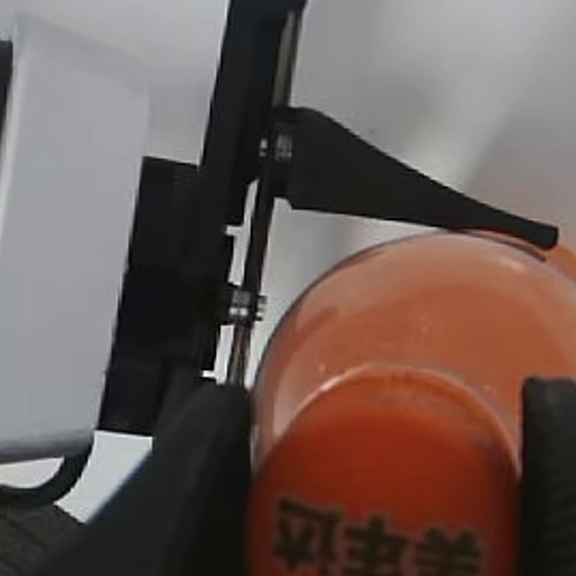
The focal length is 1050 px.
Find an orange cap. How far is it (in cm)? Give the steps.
Pixel: (384, 506)
Edges: (249, 524), (517, 524)
Size in pixels = 517 - 249 = 268 px
Actual size ≈ 2.7 cm
Depth = focal length · actual size / size in pixels = 1050 · 2.7 / 268 = 10.6 cm
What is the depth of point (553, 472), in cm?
9.7
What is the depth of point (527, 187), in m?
0.34
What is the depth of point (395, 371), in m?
0.11
